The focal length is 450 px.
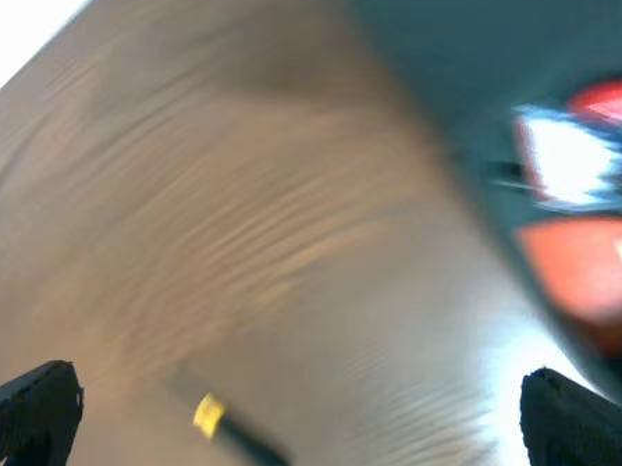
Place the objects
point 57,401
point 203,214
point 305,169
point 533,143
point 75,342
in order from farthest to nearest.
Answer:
point 75,342, point 203,214, point 305,169, point 533,143, point 57,401

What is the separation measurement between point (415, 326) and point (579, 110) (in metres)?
0.20

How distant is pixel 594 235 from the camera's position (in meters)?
0.32

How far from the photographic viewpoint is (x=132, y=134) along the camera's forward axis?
43.1 cm

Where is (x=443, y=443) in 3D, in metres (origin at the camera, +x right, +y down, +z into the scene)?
(0.103, 0.165, 0.355)

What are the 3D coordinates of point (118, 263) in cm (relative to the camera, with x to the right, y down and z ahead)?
(-18.8, 3.0, 43.8)

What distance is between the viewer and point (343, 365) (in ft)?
1.24

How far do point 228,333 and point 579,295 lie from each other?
0.925 ft

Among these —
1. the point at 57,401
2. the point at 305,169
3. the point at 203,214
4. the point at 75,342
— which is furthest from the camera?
the point at 75,342

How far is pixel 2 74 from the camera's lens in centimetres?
44.9

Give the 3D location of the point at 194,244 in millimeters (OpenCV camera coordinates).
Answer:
(-108, 10, 414)

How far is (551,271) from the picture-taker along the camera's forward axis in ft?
1.09

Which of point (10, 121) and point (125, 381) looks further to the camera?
point (10, 121)

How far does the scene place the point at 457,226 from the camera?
350mm

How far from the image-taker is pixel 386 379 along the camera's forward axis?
367mm

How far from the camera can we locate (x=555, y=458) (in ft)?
0.28

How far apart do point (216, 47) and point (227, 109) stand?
0.188 feet

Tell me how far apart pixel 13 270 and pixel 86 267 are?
0.325ft

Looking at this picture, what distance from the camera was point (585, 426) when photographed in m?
0.07

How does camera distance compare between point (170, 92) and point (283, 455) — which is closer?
point (283, 455)

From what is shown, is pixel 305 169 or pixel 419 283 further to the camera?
pixel 305 169

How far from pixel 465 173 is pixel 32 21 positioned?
0.41 m

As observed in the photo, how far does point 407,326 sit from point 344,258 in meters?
0.07
